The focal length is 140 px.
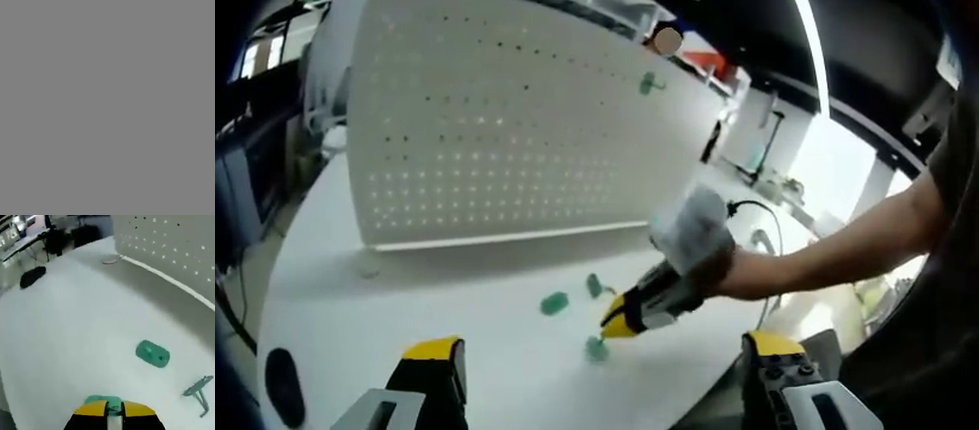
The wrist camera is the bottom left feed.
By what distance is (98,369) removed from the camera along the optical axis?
0.169 meters

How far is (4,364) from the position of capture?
0.200m

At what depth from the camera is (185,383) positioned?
13.5 cm

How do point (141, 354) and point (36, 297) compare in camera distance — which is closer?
point (141, 354)

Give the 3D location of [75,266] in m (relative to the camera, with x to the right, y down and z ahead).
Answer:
(-0.094, -0.166, 0.373)

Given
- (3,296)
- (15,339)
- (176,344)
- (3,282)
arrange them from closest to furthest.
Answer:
(176,344) < (15,339) < (3,296) < (3,282)

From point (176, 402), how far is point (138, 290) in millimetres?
202

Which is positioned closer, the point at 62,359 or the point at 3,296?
the point at 62,359

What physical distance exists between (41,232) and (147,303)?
0.622 metres

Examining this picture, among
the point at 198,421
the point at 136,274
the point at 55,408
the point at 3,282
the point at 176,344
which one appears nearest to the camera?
the point at 198,421

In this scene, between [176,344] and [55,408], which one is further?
[176,344]

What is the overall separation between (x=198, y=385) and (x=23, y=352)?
0.277 m

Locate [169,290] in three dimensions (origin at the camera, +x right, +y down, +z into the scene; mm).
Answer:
(118, -65, 243)

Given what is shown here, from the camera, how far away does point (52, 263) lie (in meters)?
0.444

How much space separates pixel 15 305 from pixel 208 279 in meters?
0.447

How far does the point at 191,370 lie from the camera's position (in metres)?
0.143

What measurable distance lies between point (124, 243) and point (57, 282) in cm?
20.0

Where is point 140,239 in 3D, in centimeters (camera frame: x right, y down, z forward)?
(6.9, -18.8, 26.0)

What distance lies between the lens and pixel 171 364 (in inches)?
6.08

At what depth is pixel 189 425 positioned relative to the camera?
100 mm

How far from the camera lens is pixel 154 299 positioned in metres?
0.232

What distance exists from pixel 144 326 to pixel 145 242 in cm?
19.1

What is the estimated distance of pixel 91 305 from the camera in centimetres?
24.8
